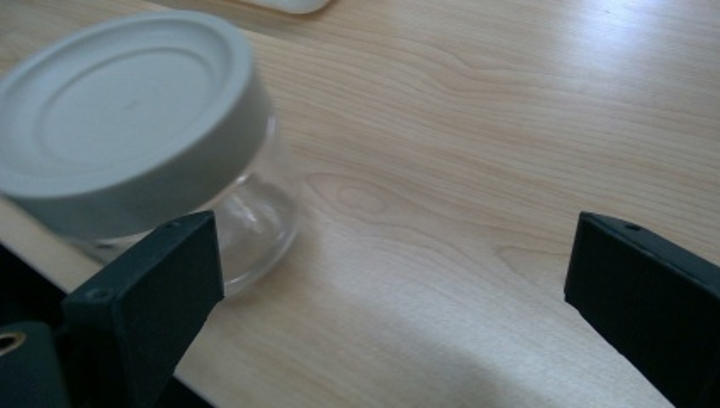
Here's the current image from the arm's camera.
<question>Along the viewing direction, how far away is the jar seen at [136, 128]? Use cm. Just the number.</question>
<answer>10.4</answer>
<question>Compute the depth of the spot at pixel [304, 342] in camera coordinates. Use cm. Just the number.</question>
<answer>14.4</answer>
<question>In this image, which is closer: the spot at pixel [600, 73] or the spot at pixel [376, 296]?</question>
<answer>spot at pixel [376, 296]</answer>
